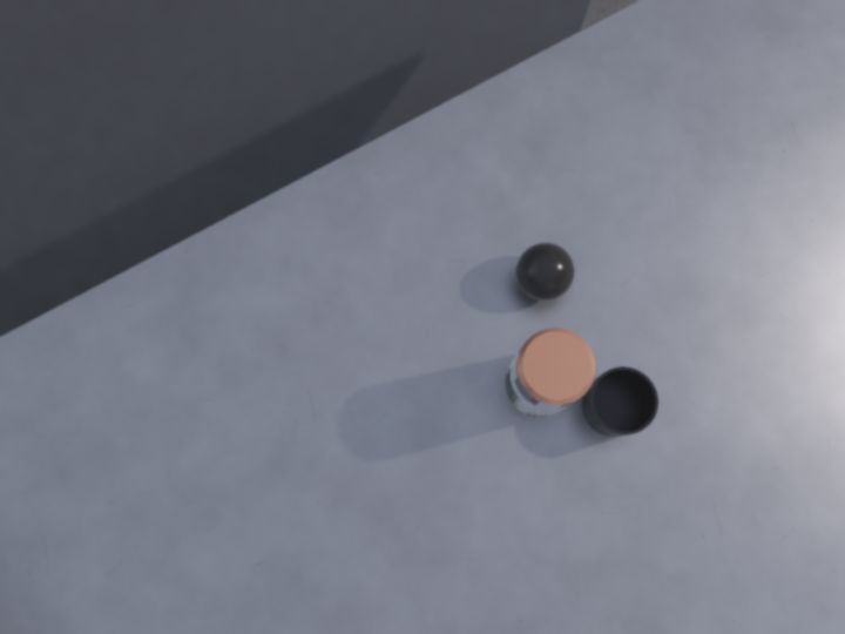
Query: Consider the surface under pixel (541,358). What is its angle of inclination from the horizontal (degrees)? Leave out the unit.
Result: 0
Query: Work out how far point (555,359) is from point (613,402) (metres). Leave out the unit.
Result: 0.138
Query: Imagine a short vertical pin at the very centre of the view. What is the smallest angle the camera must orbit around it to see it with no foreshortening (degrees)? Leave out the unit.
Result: 78
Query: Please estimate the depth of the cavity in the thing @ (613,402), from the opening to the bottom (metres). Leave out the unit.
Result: 0.047
